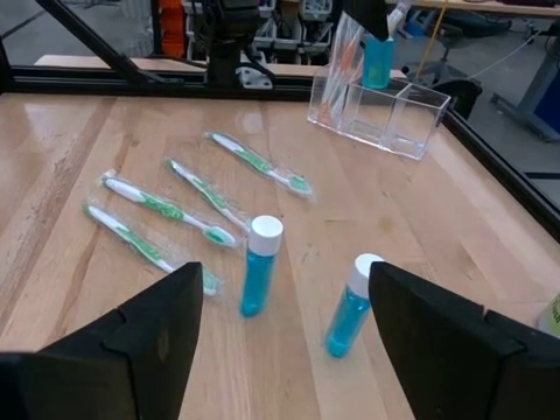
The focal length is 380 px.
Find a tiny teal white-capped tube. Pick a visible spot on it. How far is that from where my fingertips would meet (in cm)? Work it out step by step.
Where the fingertips would meet: pixel (286, 275), depth ≈ 10.9 cm
Tiny teal white-capped tube: pixel (266, 228), depth ≈ 26.2 cm
Ahead = object depth − fingertip depth = 26.2 − 10.9 = 15.3 cm
Right of the fingertips ≈ 0.1 cm
Down from the fingertips ≈ -0.7 cm
Straight-line distance = √(ahead² + right² + down²) = √(15.3² + 0.1² + (-0.7)²) = 15.3 cm
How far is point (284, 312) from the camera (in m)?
0.315
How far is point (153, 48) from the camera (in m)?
2.552
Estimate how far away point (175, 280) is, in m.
0.090
